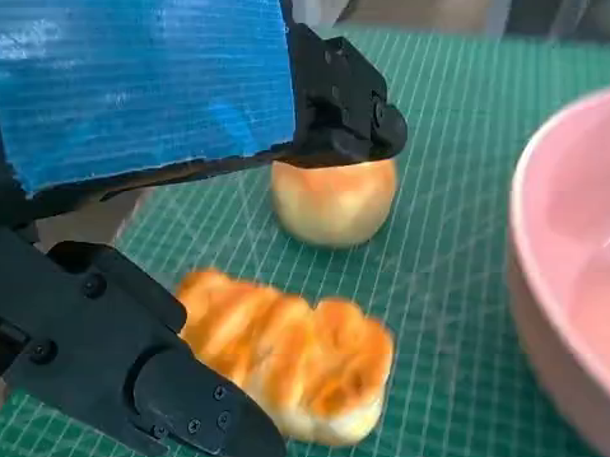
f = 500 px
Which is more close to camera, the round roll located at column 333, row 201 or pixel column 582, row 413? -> Pixel column 582, row 413.
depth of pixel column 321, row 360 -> 210 millimeters.
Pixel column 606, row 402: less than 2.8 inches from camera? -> Nope.
